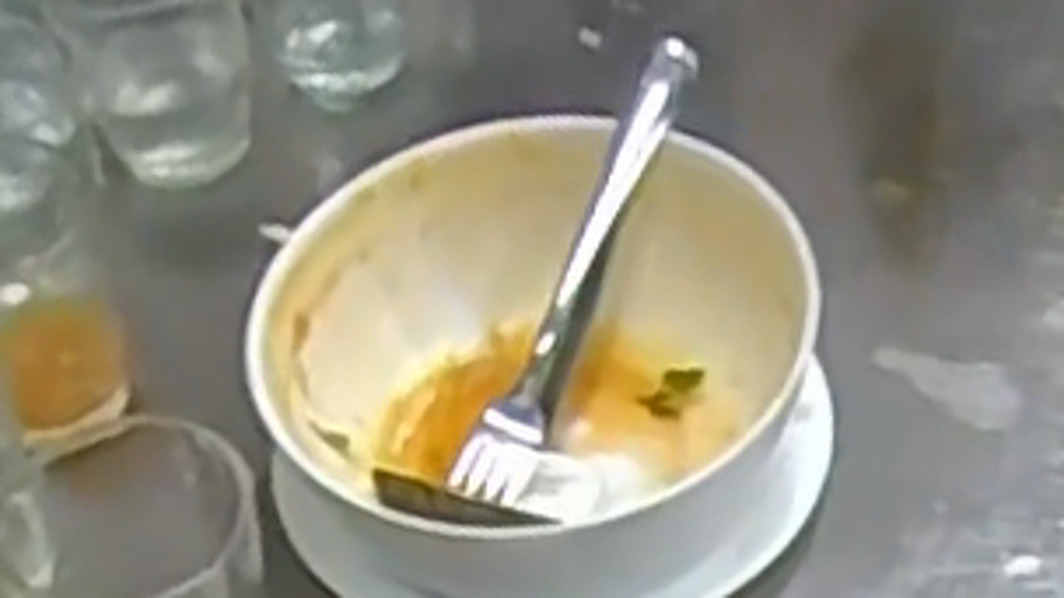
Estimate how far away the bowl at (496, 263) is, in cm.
71.5
